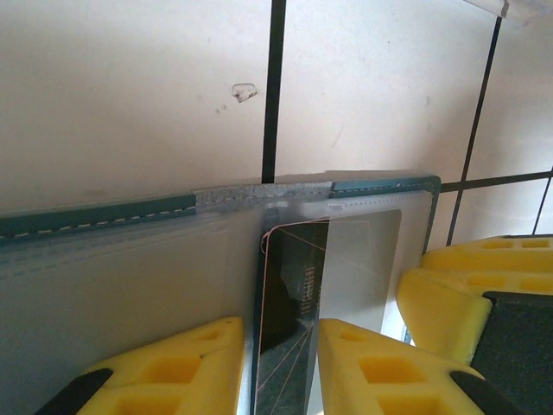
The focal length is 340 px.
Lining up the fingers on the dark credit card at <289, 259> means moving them 3 mm right and 17 mm up.
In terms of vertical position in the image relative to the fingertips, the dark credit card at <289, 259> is further up.
